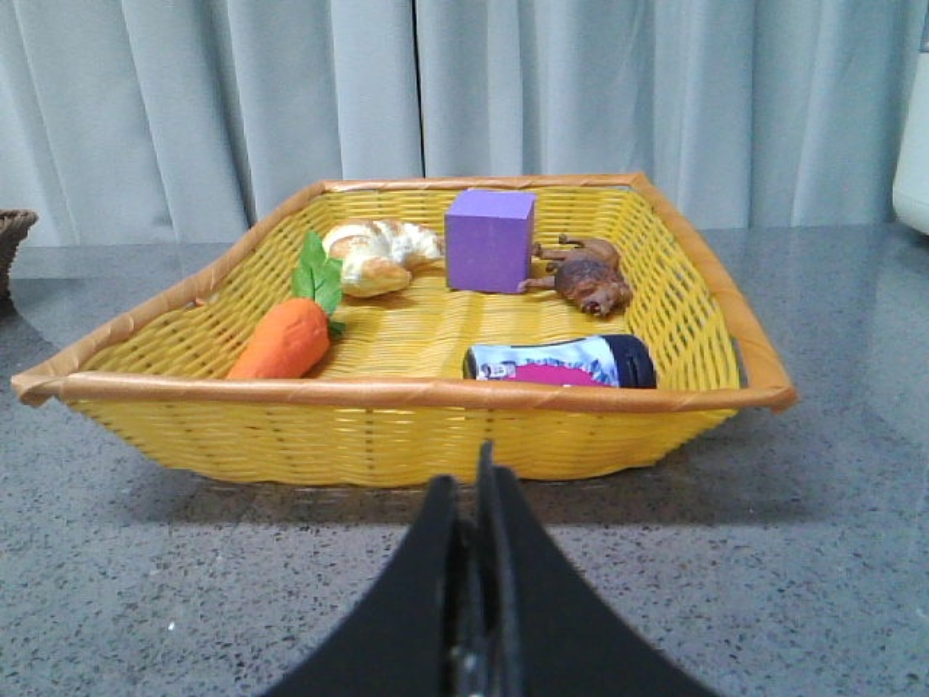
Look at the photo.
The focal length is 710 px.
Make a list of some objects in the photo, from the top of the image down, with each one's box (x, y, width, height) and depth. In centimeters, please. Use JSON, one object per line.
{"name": "white cylindrical object", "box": [893, 13, 36, 221], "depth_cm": 62.0}
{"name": "yellow basket", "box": [13, 174, 782, 312], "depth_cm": 25.6}
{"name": "purple cube", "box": [446, 189, 90, 104], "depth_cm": 50.6}
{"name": "beige croissant", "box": [322, 219, 121, 79], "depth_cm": 50.4}
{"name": "brown plush toy", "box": [520, 234, 113, 83], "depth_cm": 47.6}
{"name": "orange carrot", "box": [226, 296, 104, 83], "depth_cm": 39.6}

